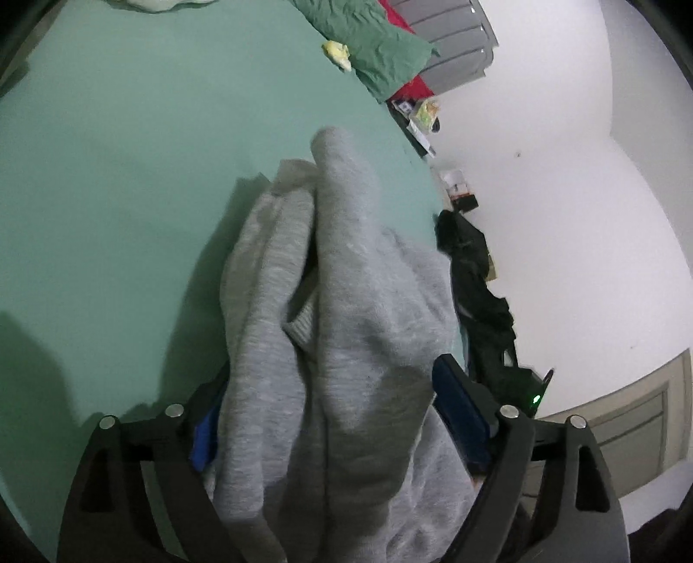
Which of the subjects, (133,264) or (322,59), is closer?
(133,264)

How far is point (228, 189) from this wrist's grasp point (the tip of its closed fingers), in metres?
0.12

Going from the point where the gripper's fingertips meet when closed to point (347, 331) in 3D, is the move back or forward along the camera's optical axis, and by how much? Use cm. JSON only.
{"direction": "back", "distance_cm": 3.0}

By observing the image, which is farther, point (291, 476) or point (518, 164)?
point (518, 164)

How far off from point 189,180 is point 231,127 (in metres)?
0.07

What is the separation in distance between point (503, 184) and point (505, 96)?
91.6cm

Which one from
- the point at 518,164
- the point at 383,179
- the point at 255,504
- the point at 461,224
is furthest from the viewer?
the point at 518,164

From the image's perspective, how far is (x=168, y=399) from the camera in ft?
0.28

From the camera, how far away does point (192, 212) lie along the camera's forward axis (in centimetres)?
12.4

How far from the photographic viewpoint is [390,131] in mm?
773

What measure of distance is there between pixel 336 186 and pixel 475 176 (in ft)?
8.82

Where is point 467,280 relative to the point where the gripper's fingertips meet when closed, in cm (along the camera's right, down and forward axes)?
(33.6, -4.3, 53.6)

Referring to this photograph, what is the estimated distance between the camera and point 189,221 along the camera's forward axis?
0.12 metres

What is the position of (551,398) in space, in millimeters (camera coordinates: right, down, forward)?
(1725, 942, 1549)

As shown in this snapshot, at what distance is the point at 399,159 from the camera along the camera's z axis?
689 millimetres

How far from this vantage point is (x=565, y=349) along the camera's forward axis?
1557 millimetres

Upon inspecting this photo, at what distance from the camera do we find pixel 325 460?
0.294 ft

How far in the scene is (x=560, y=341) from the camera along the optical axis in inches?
62.71

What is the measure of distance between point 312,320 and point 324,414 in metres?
0.04

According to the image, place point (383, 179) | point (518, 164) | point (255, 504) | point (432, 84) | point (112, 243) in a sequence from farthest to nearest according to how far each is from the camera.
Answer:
point (518, 164), point (432, 84), point (383, 179), point (112, 243), point (255, 504)

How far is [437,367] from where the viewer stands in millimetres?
99

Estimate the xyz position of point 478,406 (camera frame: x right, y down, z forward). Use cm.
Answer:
(4.4, 4.0, 7.2)

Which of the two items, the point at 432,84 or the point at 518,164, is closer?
the point at 432,84

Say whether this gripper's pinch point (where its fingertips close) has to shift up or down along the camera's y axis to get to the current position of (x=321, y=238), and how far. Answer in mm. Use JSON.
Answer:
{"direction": "up", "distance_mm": 54}

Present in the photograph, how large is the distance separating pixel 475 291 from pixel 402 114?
906 mm

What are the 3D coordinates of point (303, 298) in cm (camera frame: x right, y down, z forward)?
(-1.6, 0.6, 10.9)
